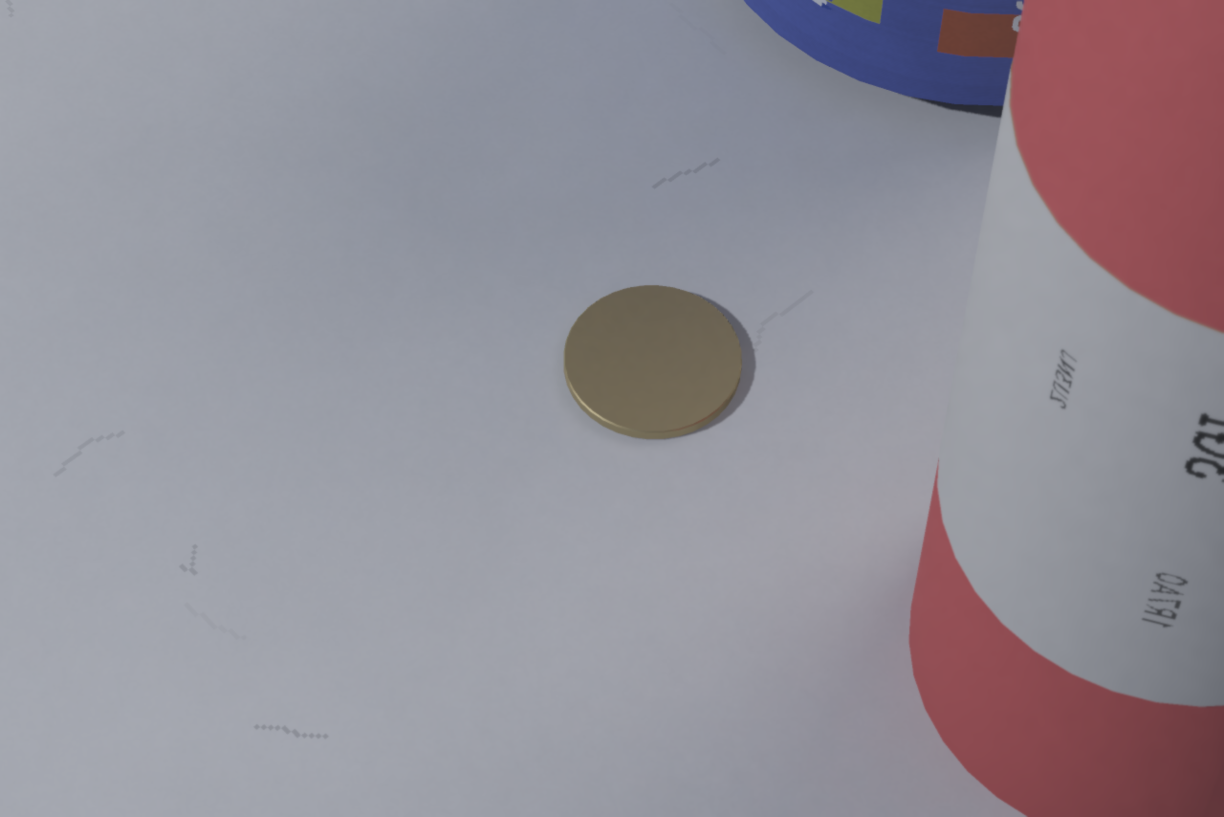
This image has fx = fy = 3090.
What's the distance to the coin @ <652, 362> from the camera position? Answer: approximately 0.439 m
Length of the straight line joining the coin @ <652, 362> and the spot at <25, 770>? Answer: approximately 0.104 m
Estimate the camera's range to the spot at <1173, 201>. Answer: approximately 0.294 m
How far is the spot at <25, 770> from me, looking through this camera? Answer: approximately 0.405 m
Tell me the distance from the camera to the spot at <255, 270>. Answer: approximately 0.450 m
